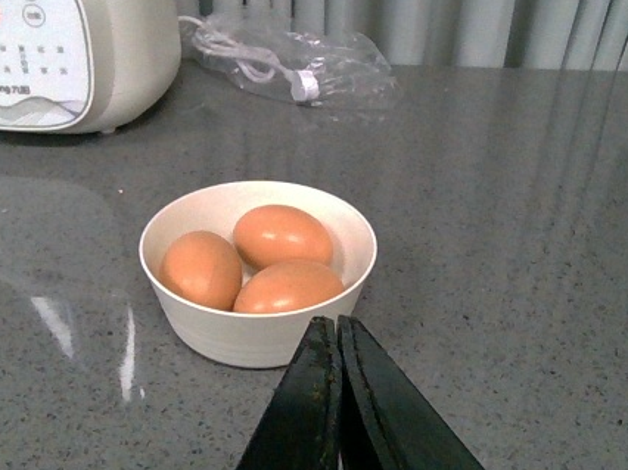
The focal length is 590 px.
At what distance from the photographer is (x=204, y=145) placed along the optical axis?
49.8cm

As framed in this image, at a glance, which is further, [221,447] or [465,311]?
[465,311]

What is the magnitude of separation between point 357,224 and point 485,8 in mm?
486

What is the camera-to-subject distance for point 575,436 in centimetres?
26.6

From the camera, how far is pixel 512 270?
366 millimetres

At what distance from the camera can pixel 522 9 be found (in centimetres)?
70.3

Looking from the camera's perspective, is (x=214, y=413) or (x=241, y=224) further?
(x=241, y=224)

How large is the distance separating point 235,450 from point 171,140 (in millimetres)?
318

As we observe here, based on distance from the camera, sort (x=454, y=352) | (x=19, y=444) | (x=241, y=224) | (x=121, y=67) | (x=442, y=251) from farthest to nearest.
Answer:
1. (x=121, y=67)
2. (x=442, y=251)
3. (x=241, y=224)
4. (x=454, y=352)
5. (x=19, y=444)

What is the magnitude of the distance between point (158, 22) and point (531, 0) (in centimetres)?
45.3

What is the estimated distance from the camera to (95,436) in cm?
24.8

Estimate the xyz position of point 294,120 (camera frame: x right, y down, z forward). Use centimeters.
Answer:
(-2.0, -11.0, 55.6)

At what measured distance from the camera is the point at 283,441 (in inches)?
2.80

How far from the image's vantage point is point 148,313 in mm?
315

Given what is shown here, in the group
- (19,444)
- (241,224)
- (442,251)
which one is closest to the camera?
(19,444)

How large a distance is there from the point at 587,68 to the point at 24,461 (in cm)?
72.4

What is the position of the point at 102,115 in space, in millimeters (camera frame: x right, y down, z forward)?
(-174, -98, 466)

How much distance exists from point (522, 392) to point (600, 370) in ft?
0.150

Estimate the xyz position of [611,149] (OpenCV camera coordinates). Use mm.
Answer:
(258, -75, 525)

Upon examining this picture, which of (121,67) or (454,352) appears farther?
(121,67)

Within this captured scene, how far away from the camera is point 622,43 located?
70.8cm

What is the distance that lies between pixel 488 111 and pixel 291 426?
56.7cm

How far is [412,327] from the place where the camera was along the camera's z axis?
12.50 inches
